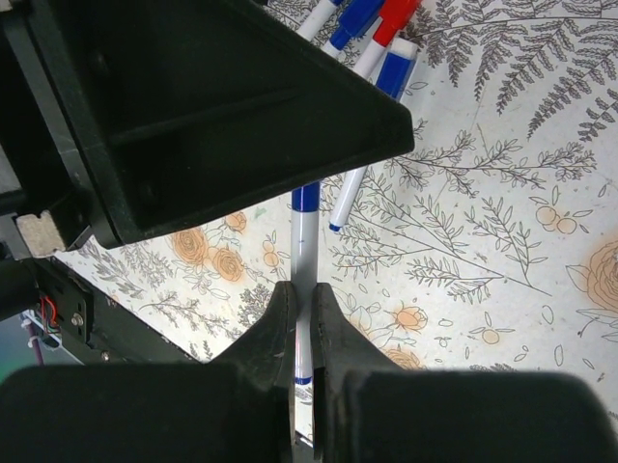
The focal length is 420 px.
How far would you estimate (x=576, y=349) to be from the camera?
218mm

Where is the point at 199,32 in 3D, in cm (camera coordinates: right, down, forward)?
(-2.6, -4.6, 9.7)

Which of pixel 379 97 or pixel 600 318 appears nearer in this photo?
pixel 379 97

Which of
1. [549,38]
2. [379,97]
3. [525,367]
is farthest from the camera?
[525,367]

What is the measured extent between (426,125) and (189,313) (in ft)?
0.838

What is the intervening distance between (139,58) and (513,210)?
18.8 cm

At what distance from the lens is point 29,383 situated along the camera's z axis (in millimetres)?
33

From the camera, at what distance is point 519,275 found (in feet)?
0.727

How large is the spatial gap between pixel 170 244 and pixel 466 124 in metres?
0.250

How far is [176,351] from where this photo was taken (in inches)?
15.46

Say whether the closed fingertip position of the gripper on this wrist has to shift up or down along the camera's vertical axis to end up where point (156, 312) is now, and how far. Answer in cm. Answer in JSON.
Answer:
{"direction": "down", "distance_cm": 5.6}

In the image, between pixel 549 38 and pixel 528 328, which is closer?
pixel 549 38

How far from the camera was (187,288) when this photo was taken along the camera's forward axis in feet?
1.173

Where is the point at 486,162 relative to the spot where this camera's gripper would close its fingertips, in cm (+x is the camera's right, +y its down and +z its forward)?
(9.1, -5.5, 6.4)

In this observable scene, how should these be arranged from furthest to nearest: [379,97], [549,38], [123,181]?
[549,38]
[379,97]
[123,181]

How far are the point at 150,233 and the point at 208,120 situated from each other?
3.0cm

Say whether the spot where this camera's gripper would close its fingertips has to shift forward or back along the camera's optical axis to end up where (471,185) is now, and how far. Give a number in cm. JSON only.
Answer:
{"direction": "forward", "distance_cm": 7.0}

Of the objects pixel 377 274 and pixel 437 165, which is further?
pixel 377 274

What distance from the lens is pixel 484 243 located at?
22.5cm

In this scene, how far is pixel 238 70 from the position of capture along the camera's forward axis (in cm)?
10.2

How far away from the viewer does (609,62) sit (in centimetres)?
17.7

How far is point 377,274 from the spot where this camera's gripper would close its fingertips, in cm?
12.2

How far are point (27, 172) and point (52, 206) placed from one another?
11mm

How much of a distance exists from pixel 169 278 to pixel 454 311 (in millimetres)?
240

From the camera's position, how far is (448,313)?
24.8 cm

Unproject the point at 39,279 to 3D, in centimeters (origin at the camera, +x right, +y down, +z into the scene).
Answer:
(-30.0, 5.3, 46.0)

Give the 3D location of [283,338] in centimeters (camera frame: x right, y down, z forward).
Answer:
(-0.6, 2.3, 9.1)
